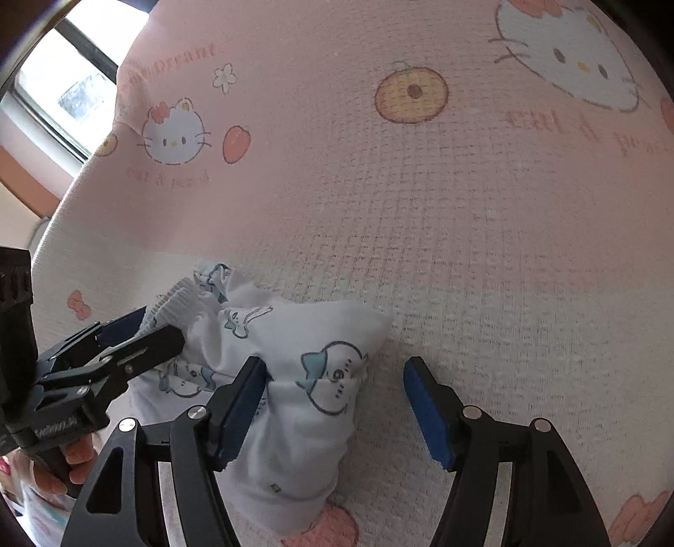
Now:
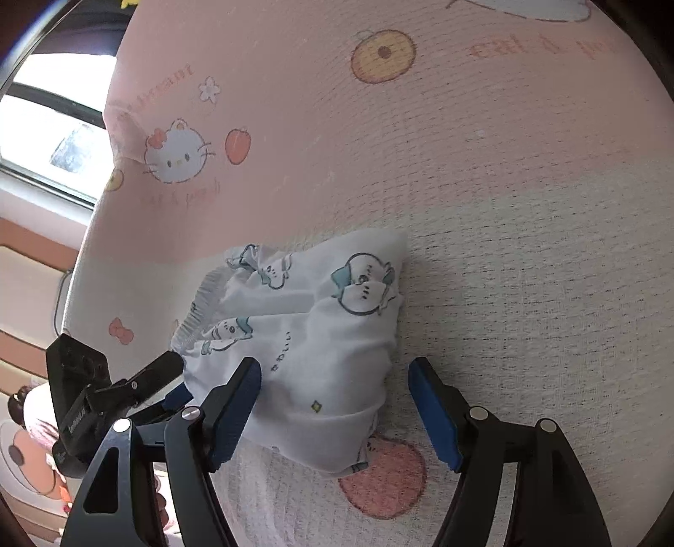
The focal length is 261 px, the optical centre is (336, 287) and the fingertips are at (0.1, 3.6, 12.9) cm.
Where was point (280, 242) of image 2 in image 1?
[255, 266]
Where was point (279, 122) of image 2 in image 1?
[284, 133]
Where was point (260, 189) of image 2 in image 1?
[248, 199]
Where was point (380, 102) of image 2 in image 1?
[394, 144]
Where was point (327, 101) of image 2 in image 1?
[340, 126]
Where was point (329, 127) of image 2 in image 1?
[334, 156]
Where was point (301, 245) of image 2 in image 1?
[275, 280]
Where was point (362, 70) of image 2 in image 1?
[384, 103]
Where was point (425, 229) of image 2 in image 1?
[406, 306]
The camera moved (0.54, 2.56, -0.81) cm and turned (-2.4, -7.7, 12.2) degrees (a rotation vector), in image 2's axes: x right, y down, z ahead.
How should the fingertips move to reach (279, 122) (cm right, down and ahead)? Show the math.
In image 1: (284, 133)
Lens distortion: too large to triangulate
Depth ≈ 25.1 cm
Right of the camera ≈ -6.6 cm
Down from the camera ≈ -19.0 cm
Offset = (right, down, depth) - fingertips = (-6.6, -19.0, 25.1) - (0.1, 3.6, 12.9) = (-6.7, -22.6, 12.2) cm
Between the fingers? no
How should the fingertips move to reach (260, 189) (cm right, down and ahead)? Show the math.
In image 1: (248, 199)
Lens distortion: too large to triangulate
Depth ≈ 27.4 cm
Right of the camera ≈ -8.6 cm
Down from the camera ≈ -11.2 cm
Offset = (right, down, depth) - fingertips = (-8.6, -11.2, 27.4) - (0.1, 3.6, 12.9) = (-8.7, -14.8, 14.5) cm
Between the fingers? no
